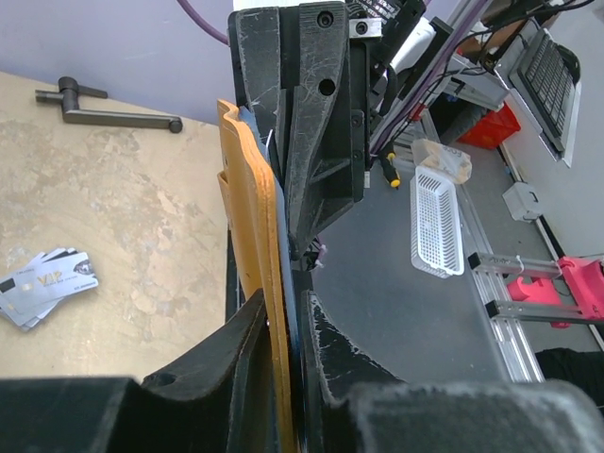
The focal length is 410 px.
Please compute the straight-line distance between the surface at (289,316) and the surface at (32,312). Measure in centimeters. The distance from the surface at (289,316) to the surface at (32,312) is 50.3 centimeters.
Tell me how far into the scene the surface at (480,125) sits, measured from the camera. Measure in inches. In this image, the depth of the surface at (480,125) is roughly 112.0 inches.
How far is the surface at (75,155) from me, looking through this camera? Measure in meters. The camera sees the surface at (75,155) at a depth of 0.656 meters.
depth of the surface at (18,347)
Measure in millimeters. In camera coordinates, the surface at (18,347) has a depth of 478 millimeters.
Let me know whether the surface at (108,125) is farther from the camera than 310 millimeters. yes
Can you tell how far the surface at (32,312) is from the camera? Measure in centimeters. Looking through the camera, the surface at (32,312) is about 48.6 centimeters away.
